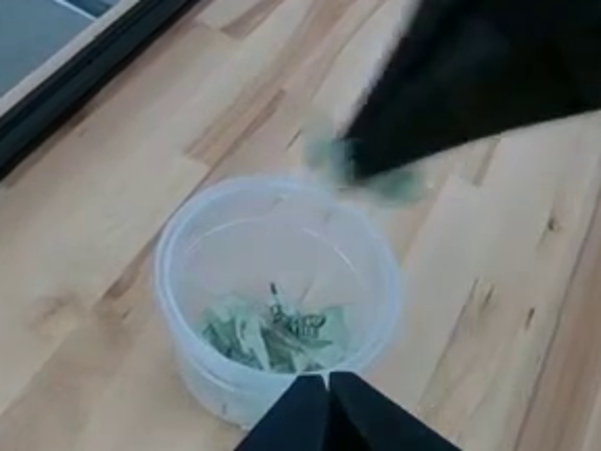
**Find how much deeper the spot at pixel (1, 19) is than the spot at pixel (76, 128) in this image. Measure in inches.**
The front-to-back separation from the spot at pixel (76, 128) back to the spot at pixel (1, 19) is 53 inches.

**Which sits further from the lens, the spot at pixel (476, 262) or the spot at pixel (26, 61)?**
Ranking the spot at pixel (26, 61) and the spot at pixel (476, 262) by depth, the farther comes out as the spot at pixel (26, 61).

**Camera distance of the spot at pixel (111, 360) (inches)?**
From the viewpoint of this photo, the spot at pixel (111, 360) is 13 inches away.

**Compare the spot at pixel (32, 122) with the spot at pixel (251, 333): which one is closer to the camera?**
Weighing the spot at pixel (32, 122) against the spot at pixel (251, 333) for camera distance, the nearer is the spot at pixel (251, 333).

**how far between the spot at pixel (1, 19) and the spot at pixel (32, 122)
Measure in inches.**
The vector from the spot at pixel (1, 19) to the spot at pixel (32, 122) has a length of 62 inches.

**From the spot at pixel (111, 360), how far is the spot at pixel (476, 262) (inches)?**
The direct distance between the spot at pixel (111, 360) and the spot at pixel (476, 262) works out to 9 inches.

